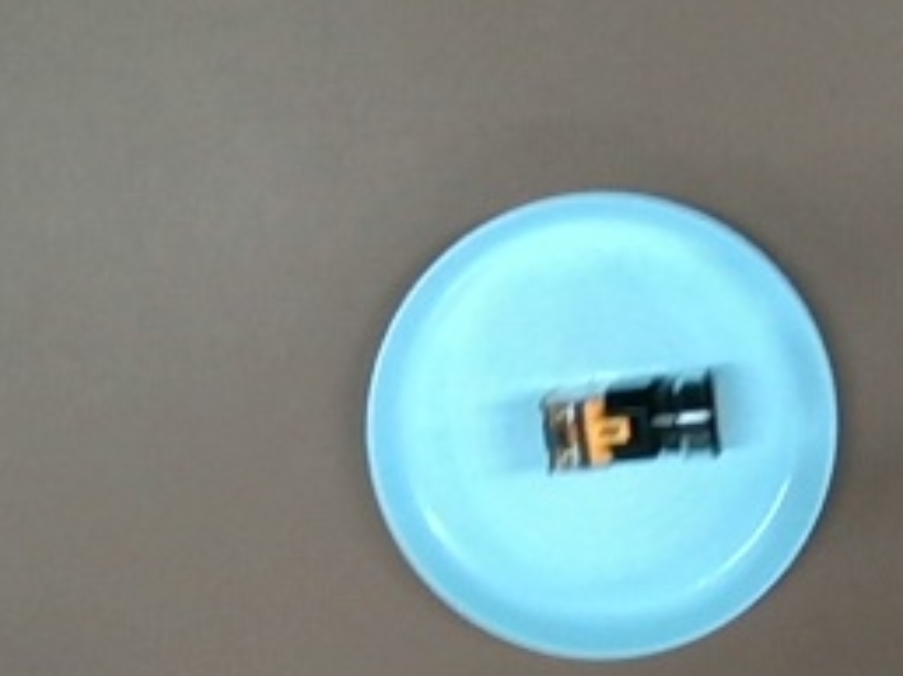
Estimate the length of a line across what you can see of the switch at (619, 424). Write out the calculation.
True size ≈ 6.5 cm
Edges: (544, 434), (714, 412)
Size in the image = √((714 − 544)² + (434 − 412)²) = 171 px
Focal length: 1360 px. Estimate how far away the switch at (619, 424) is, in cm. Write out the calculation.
Distance from the camera = focal length × true size / size in the image = 1360 × 6.5 / 171 = 51.7 cm
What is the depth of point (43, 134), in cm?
52.5
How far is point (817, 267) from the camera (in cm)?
53.7
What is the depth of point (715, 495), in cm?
55.2
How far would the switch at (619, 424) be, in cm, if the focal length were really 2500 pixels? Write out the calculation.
Distance from the camera = focal length × true size / size in the image = 2500 × 6.5 / 171 = 95.0 cm
